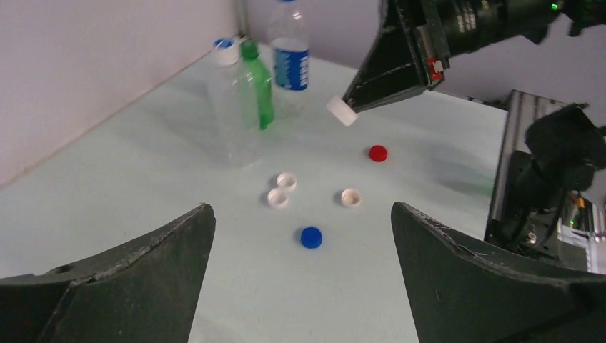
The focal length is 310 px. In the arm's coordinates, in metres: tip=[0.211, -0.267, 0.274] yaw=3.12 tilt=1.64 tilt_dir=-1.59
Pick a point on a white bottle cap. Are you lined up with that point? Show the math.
White bottle cap: pixel (286, 178)
Going straight down, the gripper lands: below the image
Gap right in the image ≈ -0.034 m
Gap up in the image ≈ 0.245 m
Image right, in the arm's axes = (cos(yaw), sin(yaw)) = (cos(3.12), sin(3.12)) = (-1.000, 0.022)
Image up, in the arm's axes = (-sin(yaw), cos(yaw)) = (-0.022, -1.000)
Move = gap right · image right + gap up · image up = -0.034 · (-1.000, 0.022) + 0.245 · (-0.022, -1.000) = (0.029, -0.246) m
Goal = tip + move = (0.211, -0.267) + (0.029, -0.246) = (0.240, -0.513) m
Length of the move = √(0.029² + (-0.246)²) = 0.248 m
Lined up (within 0.02 m)? 0.248 ≥ 0.02, so no
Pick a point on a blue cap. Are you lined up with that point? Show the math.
Blue cap: pixel (310, 234)
Going straight down, the gripper lands: below the image
Gap right in the image ≈ 0.003 m
Gap up in the image ≈ 0.142 m
Image right, in the arm's axes = (cos(yaw), sin(yaw)) = (cos(3.12), sin(3.12)) = (-1.000, 0.022)
Image up, in the arm's axes = (-sin(yaw), cos(yaw)) = (-0.022, -1.000)
Move = gap right · image right + gap up · image up = 0.003 · (-1.000, 0.022) + 0.142 · (-0.022, -1.000) = (-0.006, -0.142) m
Goal = tip + move = (0.211, -0.267) + (-0.006, -0.142) = (0.205, -0.409) m
Length of the move = √((-0.006)² + (-0.142)²) = 0.142 m
Lined up (within 0.02 m)? 0.142 ≥ 0.02, so no
